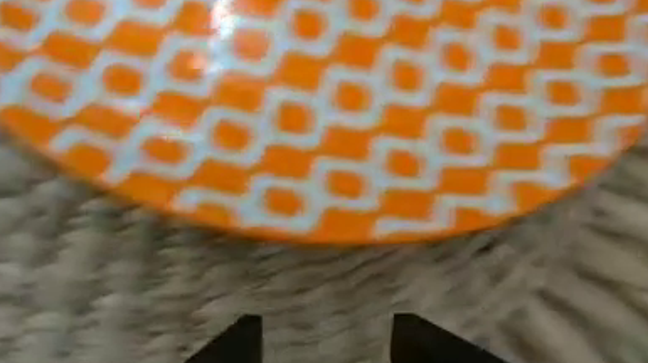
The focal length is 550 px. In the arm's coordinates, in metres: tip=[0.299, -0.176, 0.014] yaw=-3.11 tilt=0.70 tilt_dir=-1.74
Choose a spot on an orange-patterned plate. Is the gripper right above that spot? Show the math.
Orange-patterned plate: pixel (320, 88)
Going straight down, the gripper lands at: (307, 352)
Gap right in the picture ≈ 0.002 m
Gap up in the picture ≈ 0.064 m
Picture right, in the arm's axes = (cos(yaw), sin(yaw)) = (cos(-3.11), sin(-3.11)) = (-1.000, -0.032)
Picture up, in the arm's axes = (-sin(yaw), cos(yaw)) = (0.032, -1.000)
Move = gap right · picture right + gap up · picture up = 0.002 · (-1.000, -0.032) + 0.064 · (0.032, -1.000) = (0.000, -0.064) m
Goal = tip + move = (0.299, -0.176) + (0.000, -0.064) = (0.299, -0.240) m
Distance to move = √(0.000² + (-0.064)²) = 0.064 m
Lined up (within 0.02 m)? 0.064 ≥ 0.02, so no
